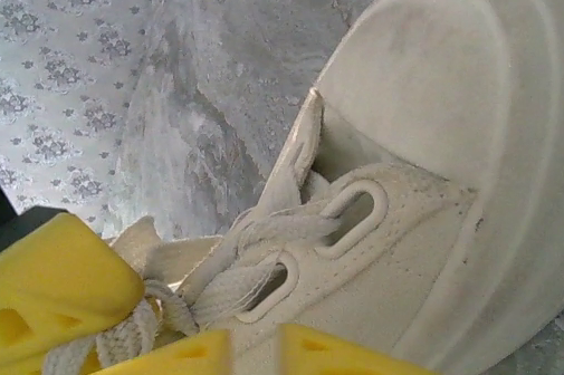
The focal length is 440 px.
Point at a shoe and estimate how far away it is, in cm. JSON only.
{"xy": [426, 224], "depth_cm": 9.4}
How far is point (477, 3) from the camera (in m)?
0.090
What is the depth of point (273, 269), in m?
0.119
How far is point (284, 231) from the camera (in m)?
0.117
